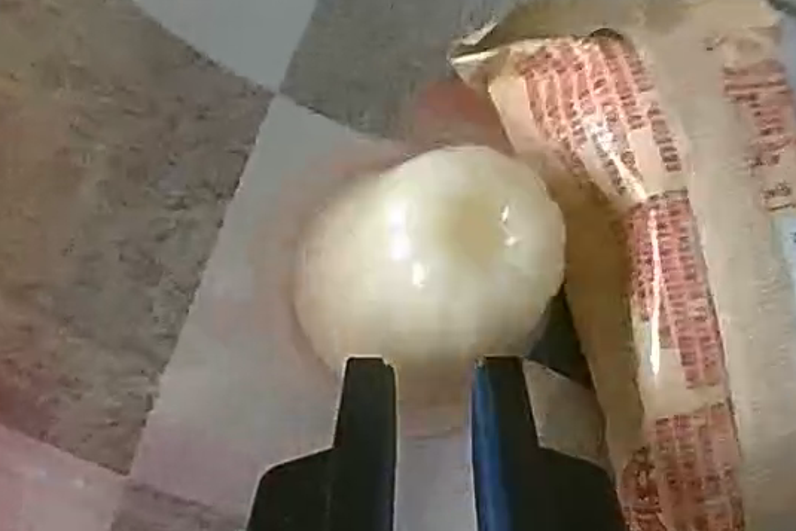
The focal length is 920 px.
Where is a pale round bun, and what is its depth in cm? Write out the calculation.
Location: (429, 247)
Edges: (398, 163), (460, 372)
Span in pixels = sqrt((460 - 398)^2 + (372 - 163)^2) = 218 px
Actual span: about 2.9 cm
Depth = focal length * actual span / span in pixels = 920 * 2.9 / 218 = 12.2 cm
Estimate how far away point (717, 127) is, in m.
0.129
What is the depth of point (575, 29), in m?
0.137
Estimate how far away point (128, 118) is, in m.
0.135
